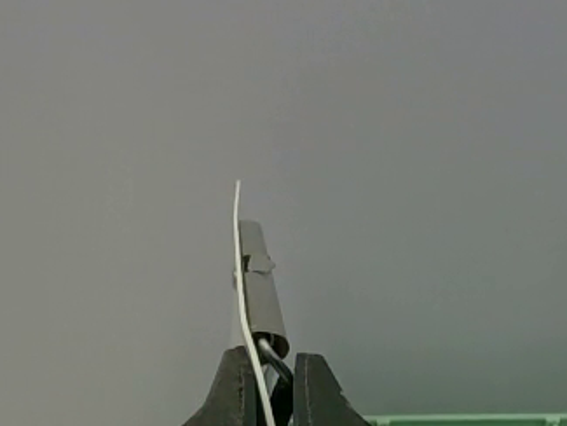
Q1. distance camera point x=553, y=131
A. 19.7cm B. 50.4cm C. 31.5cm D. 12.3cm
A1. C.

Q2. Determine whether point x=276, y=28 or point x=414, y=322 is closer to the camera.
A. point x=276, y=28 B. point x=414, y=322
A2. A.

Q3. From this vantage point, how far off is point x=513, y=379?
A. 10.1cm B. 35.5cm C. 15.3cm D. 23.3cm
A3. B.

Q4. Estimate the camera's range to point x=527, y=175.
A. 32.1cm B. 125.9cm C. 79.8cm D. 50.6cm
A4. A.

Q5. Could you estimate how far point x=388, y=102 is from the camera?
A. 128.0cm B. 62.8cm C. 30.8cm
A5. C.

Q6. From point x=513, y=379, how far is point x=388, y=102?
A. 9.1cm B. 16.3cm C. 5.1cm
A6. B.

